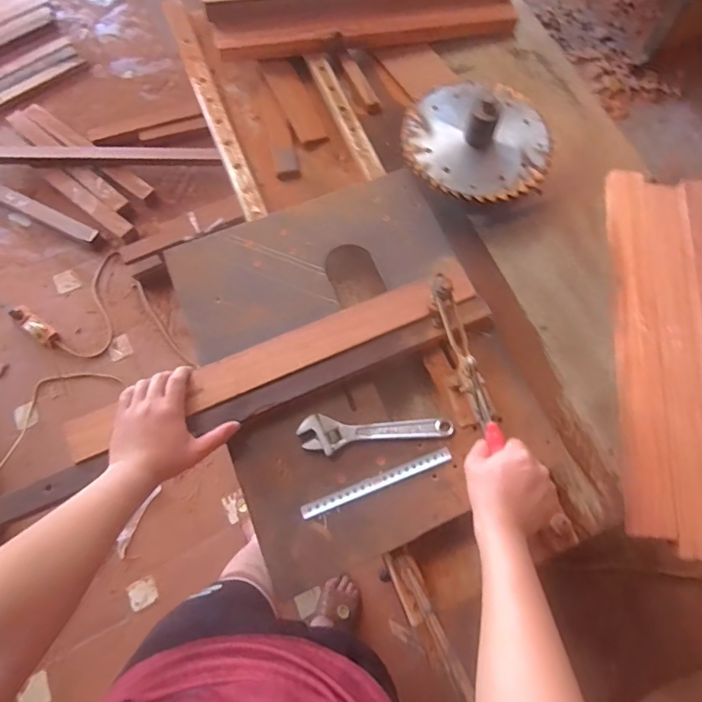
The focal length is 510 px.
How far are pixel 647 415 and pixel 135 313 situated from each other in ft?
5.00

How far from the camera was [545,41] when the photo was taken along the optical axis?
0.96 meters

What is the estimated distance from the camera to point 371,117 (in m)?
0.89

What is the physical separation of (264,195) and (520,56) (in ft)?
1.89

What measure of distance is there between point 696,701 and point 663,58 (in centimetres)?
228.8

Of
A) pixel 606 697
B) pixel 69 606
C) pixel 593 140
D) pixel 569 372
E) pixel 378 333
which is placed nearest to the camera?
pixel 69 606

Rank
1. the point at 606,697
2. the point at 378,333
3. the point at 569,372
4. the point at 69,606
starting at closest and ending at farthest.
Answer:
1. the point at 69,606
2. the point at 378,333
3. the point at 569,372
4. the point at 606,697

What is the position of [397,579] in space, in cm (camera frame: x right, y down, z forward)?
(6.0, 28.3, 64.6)

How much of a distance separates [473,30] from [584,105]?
0.26 metres

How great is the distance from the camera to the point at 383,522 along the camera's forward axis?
0.64 m

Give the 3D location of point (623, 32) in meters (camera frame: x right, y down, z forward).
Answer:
(1.193, -1.388, 2.049)

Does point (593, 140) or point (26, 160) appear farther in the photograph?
point (26, 160)

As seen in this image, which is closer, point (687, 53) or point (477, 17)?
point (477, 17)

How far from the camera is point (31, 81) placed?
78.75 inches

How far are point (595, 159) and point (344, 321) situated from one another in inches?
22.36

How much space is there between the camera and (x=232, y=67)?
2.992 feet

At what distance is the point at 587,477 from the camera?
0.70m

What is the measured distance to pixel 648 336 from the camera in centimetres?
72.5

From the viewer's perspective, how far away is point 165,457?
1.981 ft

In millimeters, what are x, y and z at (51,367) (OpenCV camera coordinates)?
(-923, 46, 1644)

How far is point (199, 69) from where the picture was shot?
93.6cm

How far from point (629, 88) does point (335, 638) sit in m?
2.27

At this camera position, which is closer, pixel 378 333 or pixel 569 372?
pixel 378 333
